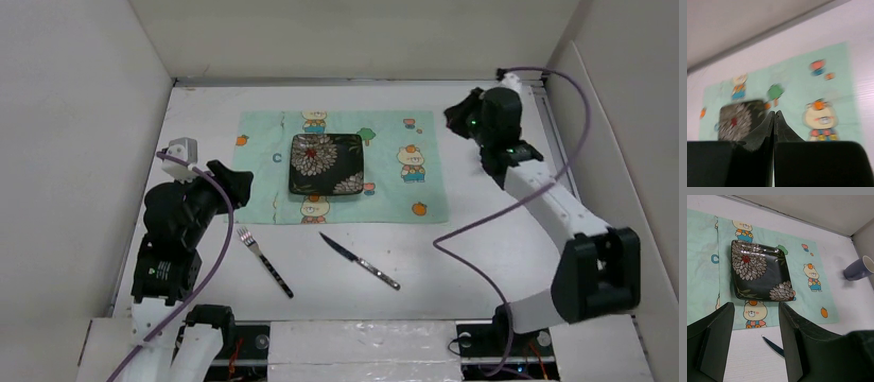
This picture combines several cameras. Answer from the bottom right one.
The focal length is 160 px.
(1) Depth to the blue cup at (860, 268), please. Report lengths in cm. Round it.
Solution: 63 cm
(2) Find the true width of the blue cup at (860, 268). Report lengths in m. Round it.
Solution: 0.08 m
